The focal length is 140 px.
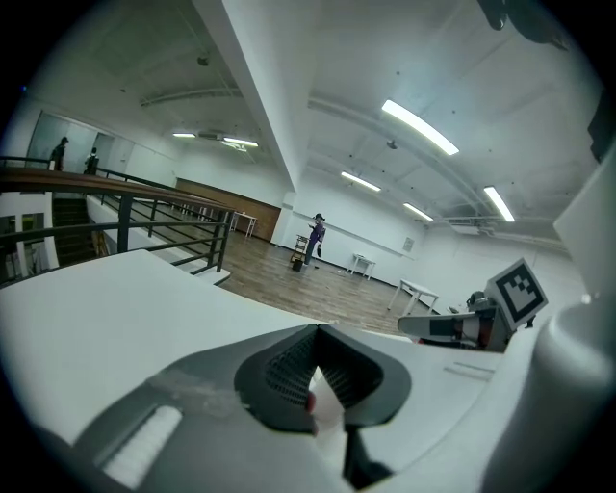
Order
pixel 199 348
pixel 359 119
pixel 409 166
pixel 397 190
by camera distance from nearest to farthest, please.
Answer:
pixel 199 348
pixel 359 119
pixel 409 166
pixel 397 190

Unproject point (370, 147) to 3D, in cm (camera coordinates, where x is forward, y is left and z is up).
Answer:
(299.1, -139.5, 252.7)

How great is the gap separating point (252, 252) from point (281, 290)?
1741mm

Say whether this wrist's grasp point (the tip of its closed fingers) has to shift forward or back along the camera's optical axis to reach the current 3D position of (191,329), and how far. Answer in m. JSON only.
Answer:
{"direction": "forward", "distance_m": 0.135}

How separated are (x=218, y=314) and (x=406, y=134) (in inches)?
142.90

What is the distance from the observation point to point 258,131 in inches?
135.80

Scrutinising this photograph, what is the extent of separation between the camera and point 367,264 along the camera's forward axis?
18.146 feet

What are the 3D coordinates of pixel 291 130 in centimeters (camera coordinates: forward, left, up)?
(214.0, 38.9, 214.5)

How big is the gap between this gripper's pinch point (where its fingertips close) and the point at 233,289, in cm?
198.2

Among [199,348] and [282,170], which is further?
[282,170]

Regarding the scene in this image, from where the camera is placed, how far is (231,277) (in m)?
1.988

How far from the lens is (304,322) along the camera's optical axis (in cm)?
44.7

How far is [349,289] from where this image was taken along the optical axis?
3.538m

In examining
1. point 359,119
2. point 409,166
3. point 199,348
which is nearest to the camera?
point 199,348

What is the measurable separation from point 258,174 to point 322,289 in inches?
186.23

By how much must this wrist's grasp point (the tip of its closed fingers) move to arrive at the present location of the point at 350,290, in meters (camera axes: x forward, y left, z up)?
(3.373, -0.930, -0.930)

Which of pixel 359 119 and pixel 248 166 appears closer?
pixel 359 119

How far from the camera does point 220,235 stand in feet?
12.616

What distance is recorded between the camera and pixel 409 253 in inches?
212.96

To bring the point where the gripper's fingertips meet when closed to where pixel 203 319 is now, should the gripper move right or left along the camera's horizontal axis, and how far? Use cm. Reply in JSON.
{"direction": "left", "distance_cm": 27.9}

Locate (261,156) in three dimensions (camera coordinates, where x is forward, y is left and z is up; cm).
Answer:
(475.0, 194.8, 356.2)

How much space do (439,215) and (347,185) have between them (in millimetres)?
3448

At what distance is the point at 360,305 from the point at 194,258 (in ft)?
9.257

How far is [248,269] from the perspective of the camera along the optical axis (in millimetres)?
2513

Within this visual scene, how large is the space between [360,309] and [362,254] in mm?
3206

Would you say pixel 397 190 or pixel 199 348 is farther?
pixel 397 190

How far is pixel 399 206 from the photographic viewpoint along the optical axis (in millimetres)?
4909
